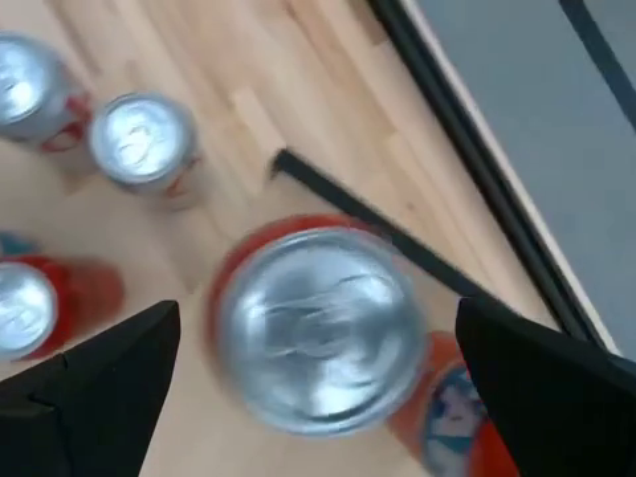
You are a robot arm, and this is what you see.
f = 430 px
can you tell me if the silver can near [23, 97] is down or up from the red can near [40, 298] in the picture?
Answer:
up
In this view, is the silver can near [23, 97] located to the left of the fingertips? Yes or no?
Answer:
yes
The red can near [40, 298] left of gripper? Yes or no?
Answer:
yes
